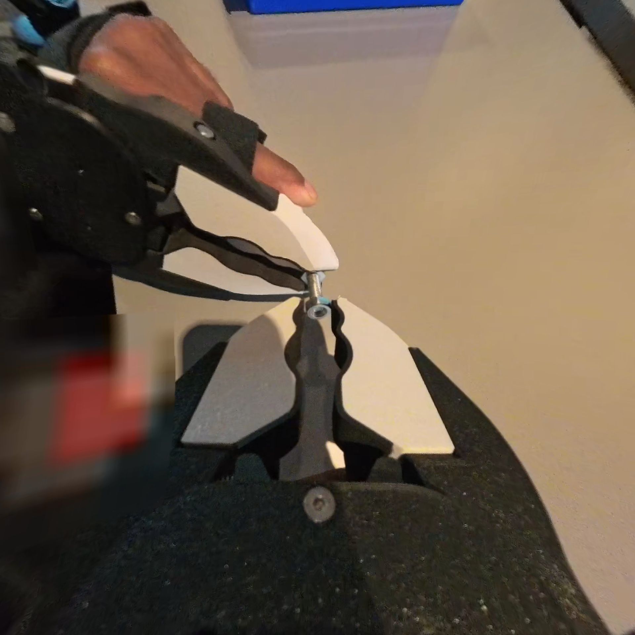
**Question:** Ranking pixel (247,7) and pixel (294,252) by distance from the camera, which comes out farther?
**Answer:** Pixel (247,7)

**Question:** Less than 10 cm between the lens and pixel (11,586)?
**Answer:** No

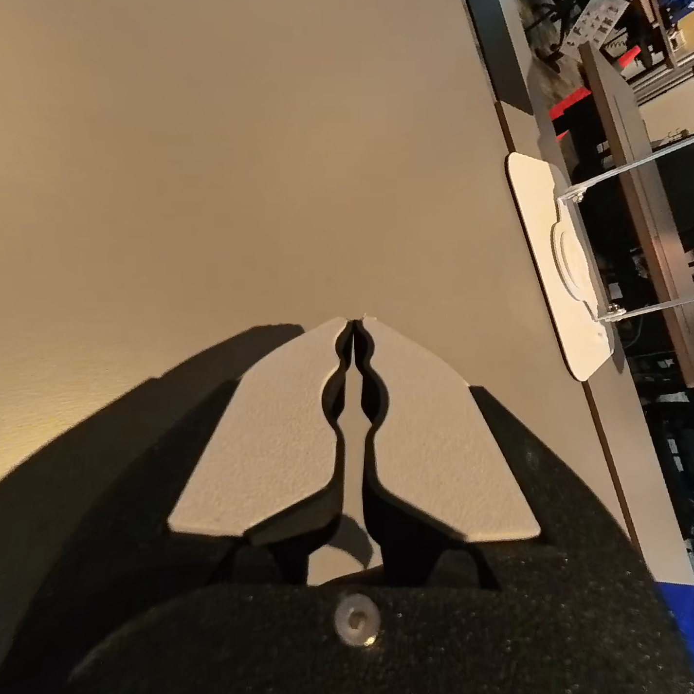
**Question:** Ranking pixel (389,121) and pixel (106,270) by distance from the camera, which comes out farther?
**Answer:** Pixel (389,121)

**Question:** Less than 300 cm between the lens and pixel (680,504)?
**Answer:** Yes

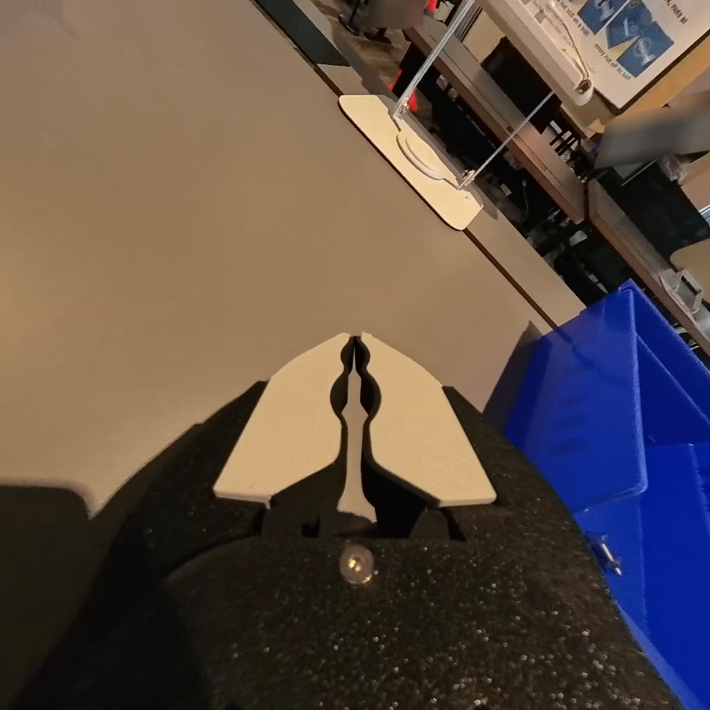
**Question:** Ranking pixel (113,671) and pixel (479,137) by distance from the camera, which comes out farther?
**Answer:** Pixel (479,137)

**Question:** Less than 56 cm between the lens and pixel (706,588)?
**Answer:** Yes

